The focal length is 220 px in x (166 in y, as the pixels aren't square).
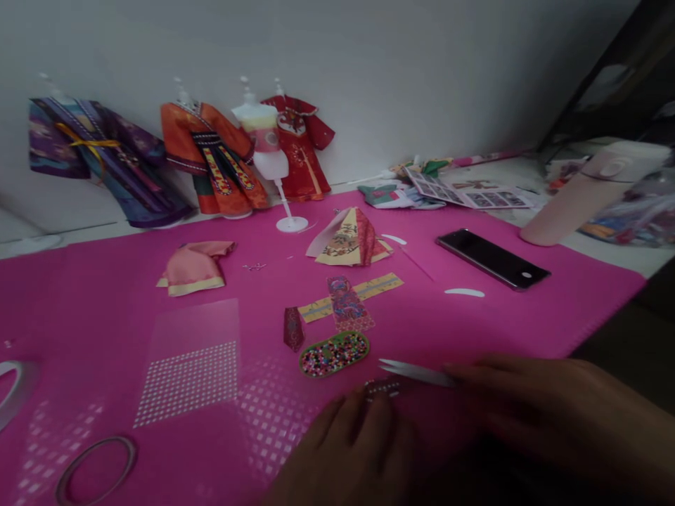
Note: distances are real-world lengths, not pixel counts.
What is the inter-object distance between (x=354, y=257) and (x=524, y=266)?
27.1 cm

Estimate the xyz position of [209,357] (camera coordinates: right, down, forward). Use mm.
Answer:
(-136, 149, 241)

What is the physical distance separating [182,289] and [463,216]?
54.4cm

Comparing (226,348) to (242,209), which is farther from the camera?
(242,209)

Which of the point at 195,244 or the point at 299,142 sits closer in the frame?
the point at 195,244

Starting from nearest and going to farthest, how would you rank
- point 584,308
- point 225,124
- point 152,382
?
point 152,382
point 584,308
point 225,124

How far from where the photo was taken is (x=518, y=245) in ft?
1.241

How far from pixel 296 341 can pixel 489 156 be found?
961mm

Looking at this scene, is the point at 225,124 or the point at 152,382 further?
the point at 225,124

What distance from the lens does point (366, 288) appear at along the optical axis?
0.309m

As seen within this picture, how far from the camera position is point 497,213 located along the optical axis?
1.575 ft

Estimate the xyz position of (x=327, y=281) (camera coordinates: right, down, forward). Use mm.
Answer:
(-14, 56, 321)

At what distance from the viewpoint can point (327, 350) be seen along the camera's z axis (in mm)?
237

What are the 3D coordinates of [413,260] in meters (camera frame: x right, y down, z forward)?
(0.126, 0.017, 0.355)

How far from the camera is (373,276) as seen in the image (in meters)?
0.329

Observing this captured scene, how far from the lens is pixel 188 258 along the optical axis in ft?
1.099

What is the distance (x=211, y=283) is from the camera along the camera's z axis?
1.026 feet

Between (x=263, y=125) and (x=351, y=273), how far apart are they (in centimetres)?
27.9

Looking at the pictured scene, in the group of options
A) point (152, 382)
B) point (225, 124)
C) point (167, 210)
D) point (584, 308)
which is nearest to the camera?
point (152, 382)

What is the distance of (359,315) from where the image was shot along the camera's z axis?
274mm

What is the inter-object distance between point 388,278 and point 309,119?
439 millimetres

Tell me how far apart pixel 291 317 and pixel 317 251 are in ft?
0.469

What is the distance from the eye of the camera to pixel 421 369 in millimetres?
191
